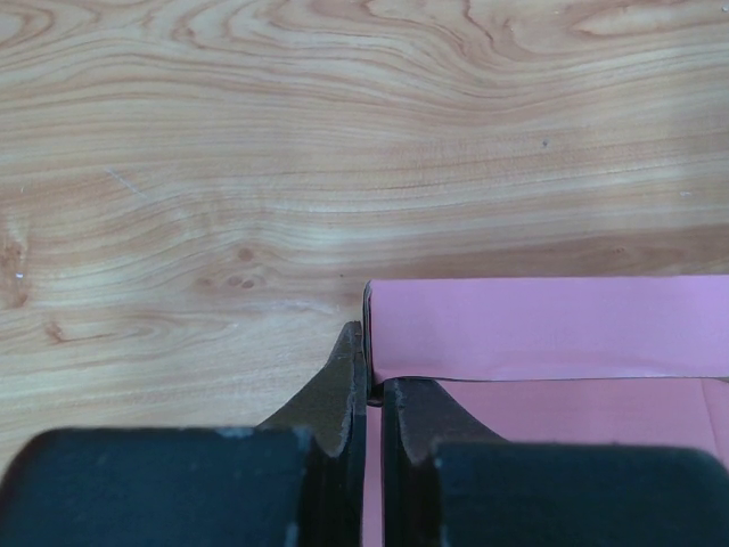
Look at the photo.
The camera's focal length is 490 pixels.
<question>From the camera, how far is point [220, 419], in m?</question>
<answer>~0.18 meters.</answer>
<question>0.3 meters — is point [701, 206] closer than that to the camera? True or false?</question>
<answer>True.</answer>
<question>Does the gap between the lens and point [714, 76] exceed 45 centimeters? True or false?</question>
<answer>False.</answer>
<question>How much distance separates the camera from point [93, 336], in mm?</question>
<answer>~188 millimeters.</answer>
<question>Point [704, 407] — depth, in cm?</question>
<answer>~17 centimeters.</answer>
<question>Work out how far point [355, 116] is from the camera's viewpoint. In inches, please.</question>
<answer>~8 inches.</answer>
